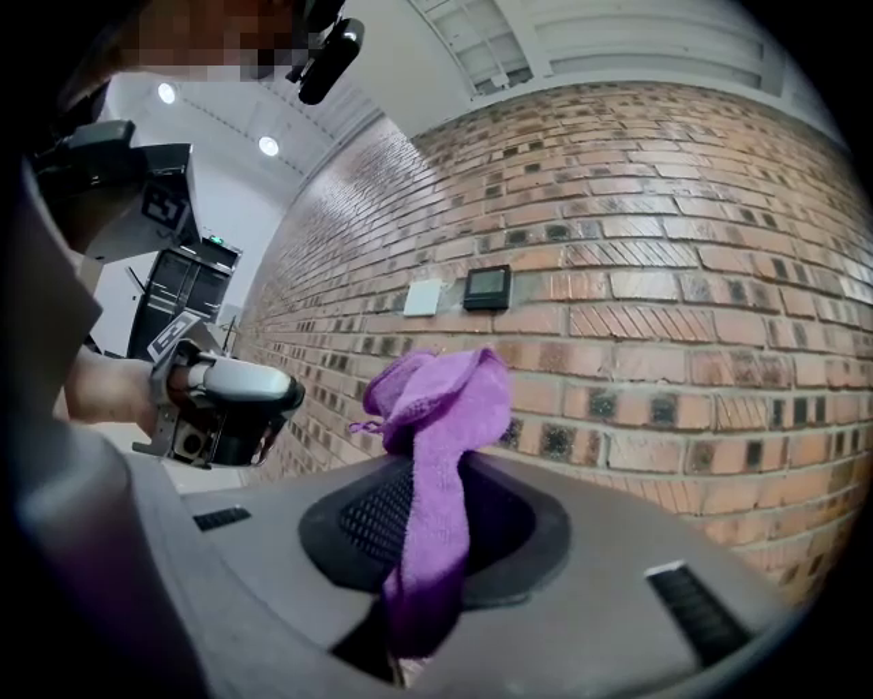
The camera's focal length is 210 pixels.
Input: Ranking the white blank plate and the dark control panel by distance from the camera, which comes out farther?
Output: the white blank plate
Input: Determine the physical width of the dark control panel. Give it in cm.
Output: roughly 8.5cm
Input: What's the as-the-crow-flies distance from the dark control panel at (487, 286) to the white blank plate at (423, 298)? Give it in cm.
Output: roughly 15.8cm
